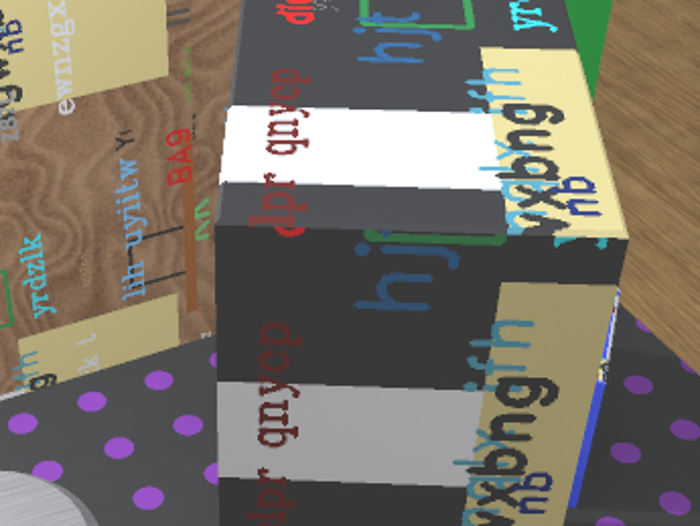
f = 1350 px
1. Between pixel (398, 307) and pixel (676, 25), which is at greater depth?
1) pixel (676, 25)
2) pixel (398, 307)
1
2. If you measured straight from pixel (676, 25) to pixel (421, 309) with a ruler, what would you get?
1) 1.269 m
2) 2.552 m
2
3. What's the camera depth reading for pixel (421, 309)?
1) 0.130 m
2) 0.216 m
2
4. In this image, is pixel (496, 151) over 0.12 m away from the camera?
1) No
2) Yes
2
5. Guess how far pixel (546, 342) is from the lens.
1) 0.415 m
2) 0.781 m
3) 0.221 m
3
